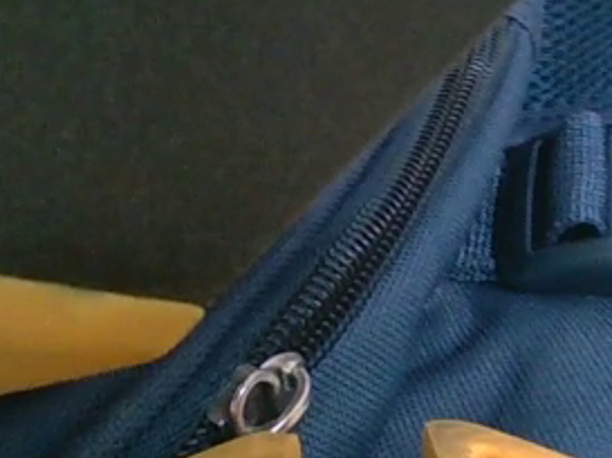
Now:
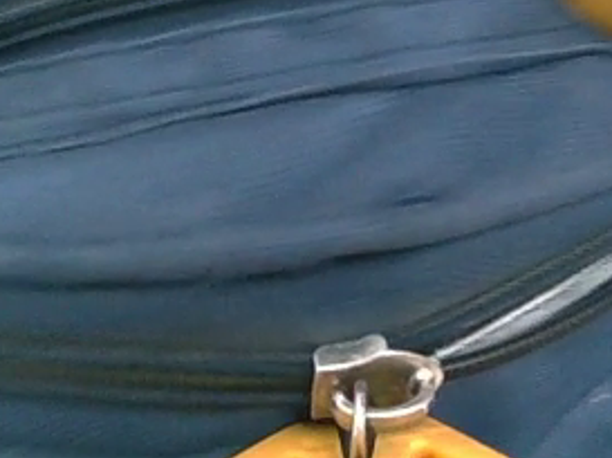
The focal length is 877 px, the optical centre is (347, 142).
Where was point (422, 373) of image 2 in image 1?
moved
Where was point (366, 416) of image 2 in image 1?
moved
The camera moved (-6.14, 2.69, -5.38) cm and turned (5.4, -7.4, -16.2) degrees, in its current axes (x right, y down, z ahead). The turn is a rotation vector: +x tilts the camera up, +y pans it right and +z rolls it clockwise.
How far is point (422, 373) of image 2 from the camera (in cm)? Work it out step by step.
Same point in image 1: it moved, so can't triangulate
Depth: about 9.2 cm
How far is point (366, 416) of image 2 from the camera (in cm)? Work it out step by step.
Same point in image 1: it moved, so can't triangulate
Depth: about 8.7 cm
